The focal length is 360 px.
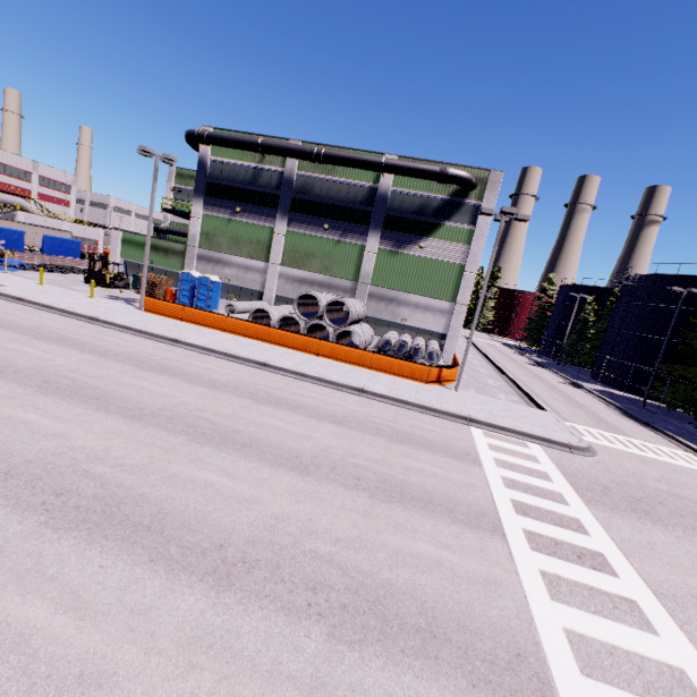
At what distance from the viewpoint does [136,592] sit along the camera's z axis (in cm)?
517

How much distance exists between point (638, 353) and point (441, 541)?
4013 cm

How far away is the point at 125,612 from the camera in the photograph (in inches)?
191

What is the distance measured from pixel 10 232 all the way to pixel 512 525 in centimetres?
4530

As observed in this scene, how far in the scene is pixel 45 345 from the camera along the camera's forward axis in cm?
1461

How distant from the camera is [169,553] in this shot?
5.94 m

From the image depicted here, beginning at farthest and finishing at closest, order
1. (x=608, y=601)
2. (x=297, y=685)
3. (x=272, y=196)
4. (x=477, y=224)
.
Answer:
(x=272, y=196)
(x=477, y=224)
(x=608, y=601)
(x=297, y=685)

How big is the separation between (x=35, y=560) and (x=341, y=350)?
17.0 m

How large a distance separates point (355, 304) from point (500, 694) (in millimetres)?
22593

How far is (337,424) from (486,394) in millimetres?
13502

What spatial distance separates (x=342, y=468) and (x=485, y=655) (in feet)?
17.1

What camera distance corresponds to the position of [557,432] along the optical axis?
54.8 feet

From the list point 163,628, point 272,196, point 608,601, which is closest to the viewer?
point 163,628

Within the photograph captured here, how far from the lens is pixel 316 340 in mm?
21843

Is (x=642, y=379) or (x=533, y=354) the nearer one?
(x=642, y=379)

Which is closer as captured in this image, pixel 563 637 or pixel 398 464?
pixel 563 637

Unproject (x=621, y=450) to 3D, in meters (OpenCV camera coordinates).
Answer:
(12.95, 4.83, 16.97)

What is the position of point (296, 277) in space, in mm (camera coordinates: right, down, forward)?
(-4439, -6127, 31250)

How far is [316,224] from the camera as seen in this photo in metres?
30.3

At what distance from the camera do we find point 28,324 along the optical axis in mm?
16847

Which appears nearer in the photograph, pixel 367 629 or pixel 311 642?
pixel 311 642

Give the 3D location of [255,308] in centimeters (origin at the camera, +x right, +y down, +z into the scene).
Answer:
(-665, -285, 2616)

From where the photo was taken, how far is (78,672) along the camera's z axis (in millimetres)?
4091
